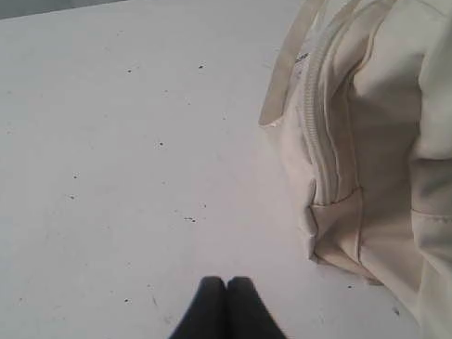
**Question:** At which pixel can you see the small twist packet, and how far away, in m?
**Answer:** can't see any small twist packet

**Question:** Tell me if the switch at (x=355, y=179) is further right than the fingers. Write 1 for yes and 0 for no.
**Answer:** no switch visible

